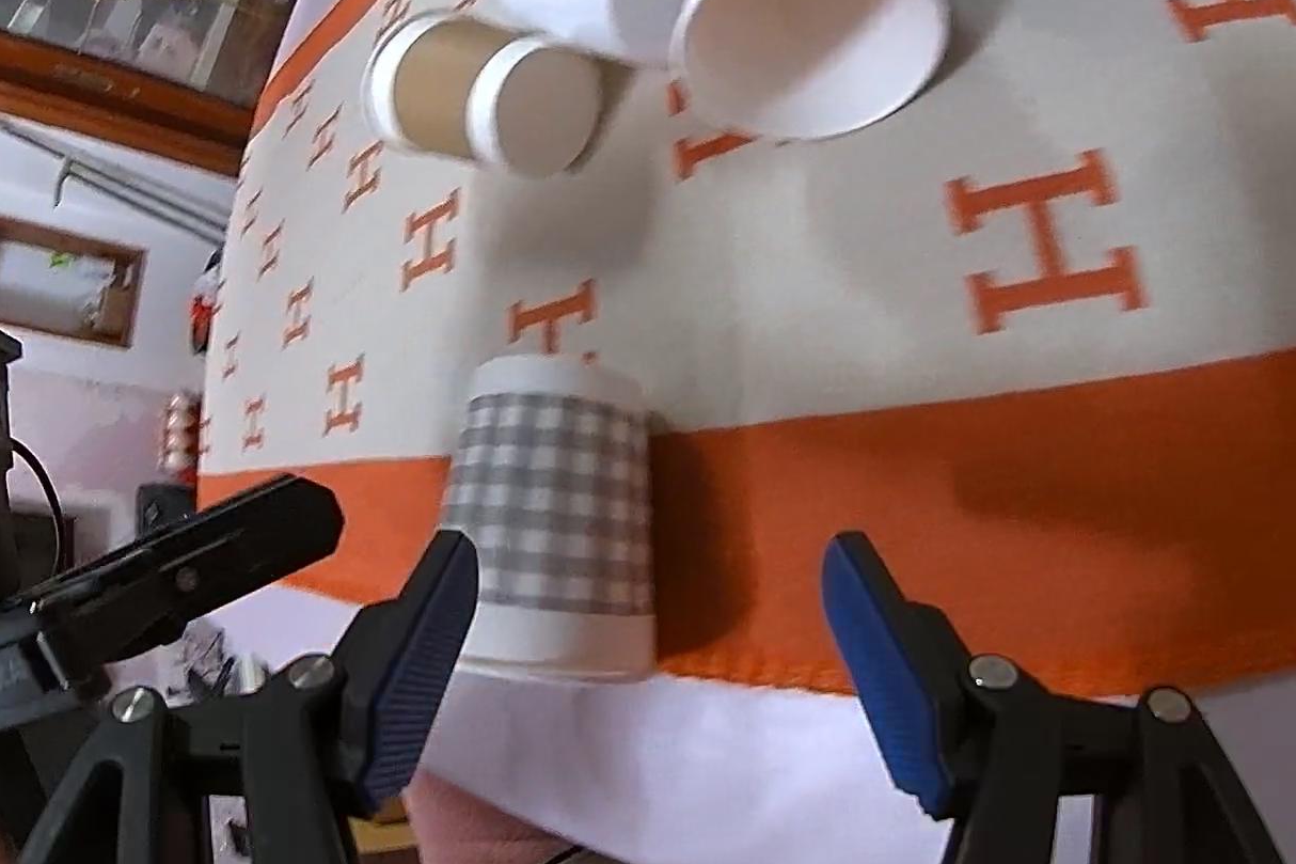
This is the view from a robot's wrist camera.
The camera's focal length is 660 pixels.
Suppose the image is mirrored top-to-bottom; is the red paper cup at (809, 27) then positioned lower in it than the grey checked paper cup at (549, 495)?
yes
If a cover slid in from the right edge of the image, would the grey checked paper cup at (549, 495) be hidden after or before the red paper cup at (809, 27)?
after
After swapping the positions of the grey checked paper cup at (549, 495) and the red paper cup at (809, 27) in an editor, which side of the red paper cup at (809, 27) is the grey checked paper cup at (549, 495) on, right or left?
right
